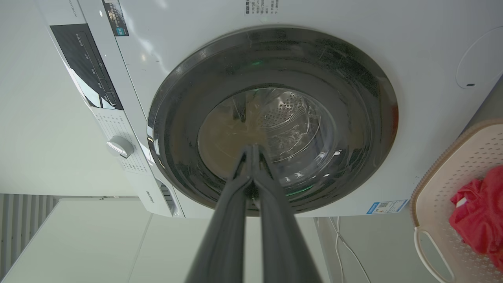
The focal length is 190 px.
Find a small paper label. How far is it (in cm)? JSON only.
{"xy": [385, 206], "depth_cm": 59.4}
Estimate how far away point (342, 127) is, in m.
0.389
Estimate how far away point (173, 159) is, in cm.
42.0
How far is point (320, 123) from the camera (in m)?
0.416
